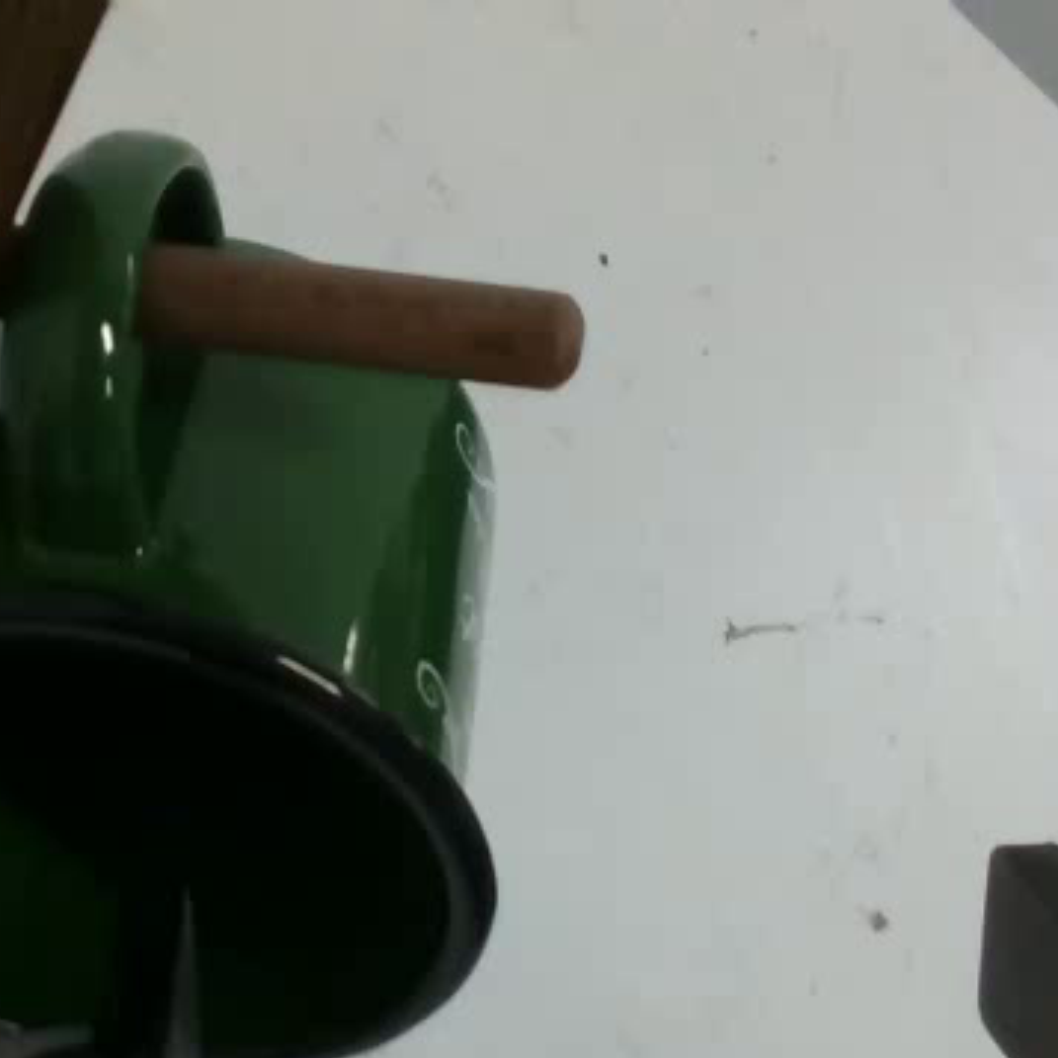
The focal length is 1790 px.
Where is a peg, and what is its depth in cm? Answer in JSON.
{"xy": [360, 312], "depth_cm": 17.8}
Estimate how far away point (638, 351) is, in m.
0.43
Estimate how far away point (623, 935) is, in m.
0.36
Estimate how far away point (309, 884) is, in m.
0.23
